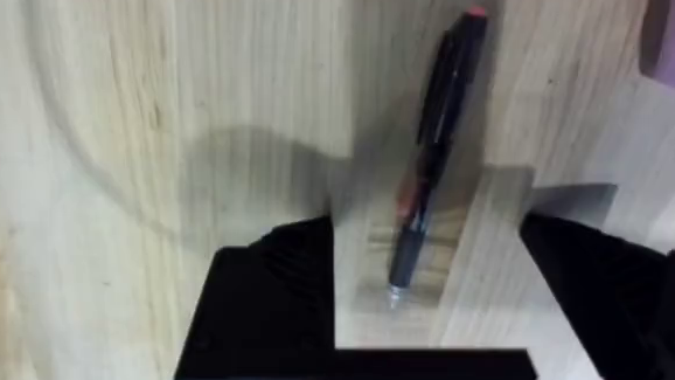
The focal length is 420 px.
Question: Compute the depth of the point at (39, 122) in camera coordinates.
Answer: 7.3 in

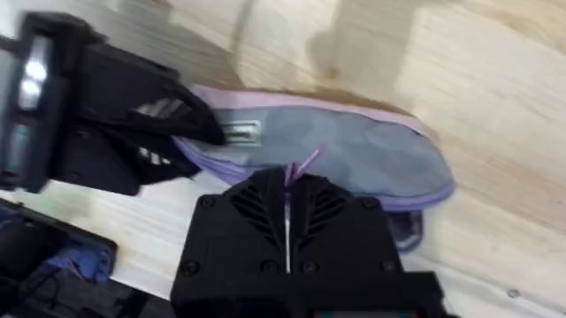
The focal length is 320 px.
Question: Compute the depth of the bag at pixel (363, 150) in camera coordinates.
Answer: 9.3 in

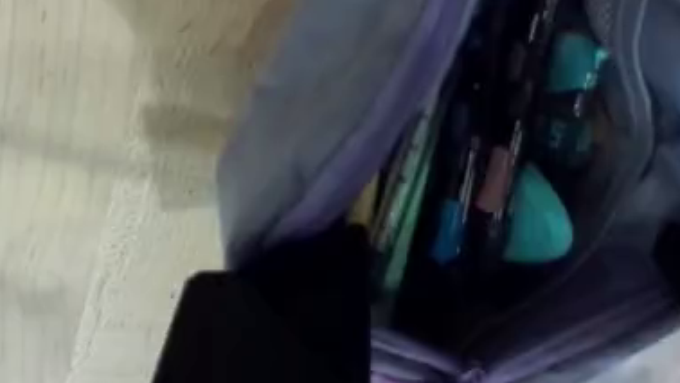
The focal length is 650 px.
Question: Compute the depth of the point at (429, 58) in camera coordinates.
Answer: 6.4 in

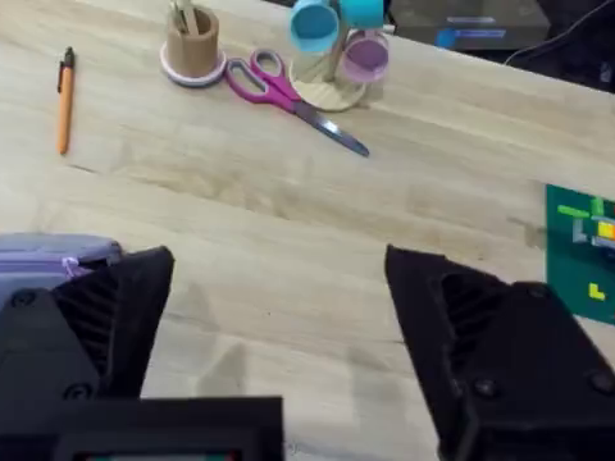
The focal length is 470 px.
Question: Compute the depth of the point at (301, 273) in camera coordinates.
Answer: 19.7 in

